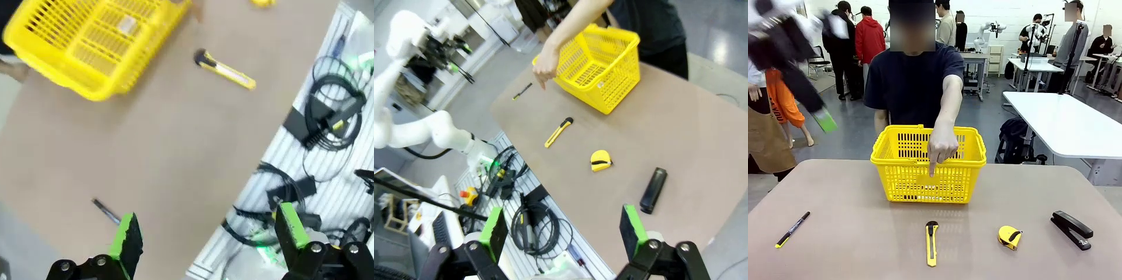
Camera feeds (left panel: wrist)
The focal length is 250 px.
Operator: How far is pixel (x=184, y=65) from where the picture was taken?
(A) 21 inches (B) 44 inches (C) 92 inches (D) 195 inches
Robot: (A)
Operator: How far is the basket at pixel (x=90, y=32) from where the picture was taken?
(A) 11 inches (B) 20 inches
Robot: (B)
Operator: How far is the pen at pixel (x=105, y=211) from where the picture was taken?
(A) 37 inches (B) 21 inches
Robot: (B)
